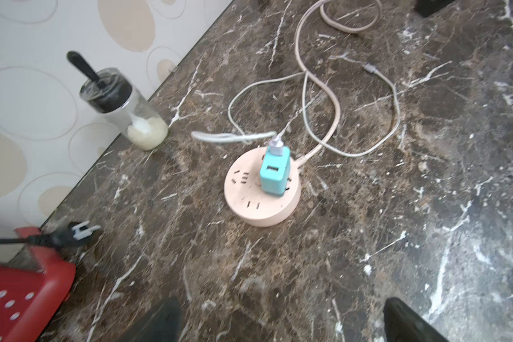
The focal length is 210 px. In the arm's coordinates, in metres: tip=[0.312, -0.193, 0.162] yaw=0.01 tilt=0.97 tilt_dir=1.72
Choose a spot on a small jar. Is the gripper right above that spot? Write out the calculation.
Small jar: at (118, 101)
Where the gripper would land: (310, 306)
Offset right in the picture ≈ -0.249 m
Offset up in the picture ≈ 0.246 m
Picture right, in the arm's axes = (cos(yaw), sin(yaw)) = (cos(0.01), sin(0.01)) = (1.000, 0.010)
Picture up, in the arm's axes = (-sin(yaw), cos(yaw)) = (-0.010, 1.000)
Move = offset right * picture right + offset up * picture up = -0.249 * (1.000, 0.010) + 0.246 * (-0.010, 1.000) = (-0.251, 0.244) m
New position = tip + move = (0.312, -0.193) + (-0.251, 0.244) = (0.061, 0.051) m
Distance to move = sqrt((-0.251)^2 + 0.244^2) = 0.350 m
Lined up (within 0.02 m)? 0.350 >= 0.02, so no
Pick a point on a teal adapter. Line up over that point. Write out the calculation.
Teal adapter: at (275, 169)
Where the gripper would land: (310, 306)
Offset right in the picture ≈ -0.022 m
Offset up in the picture ≈ 0.120 m
Picture right, in the arm's axes = (cos(yaw), sin(yaw)) = (cos(0.01), sin(0.01)) = (1.000, 0.010)
Picture up, in the arm's axes = (-sin(yaw), cos(yaw)) = (-0.010, 1.000)
Move = offset right * picture right + offset up * picture up = -0.022 * (1.000, 0.010) + 0.120 * (-0.010, 1.000) = (-0.023, 0.120) m
New position = tip + move = (0.312, -0.193) + (-0.023, 0.120) = (0.289, -0.073) m
Distance to move = sqrt((-0.023)^2 + 0.120^2) = 0.122 m
Lined up before moving (within 0.02 m)? 0.122 >= 0.02, so no
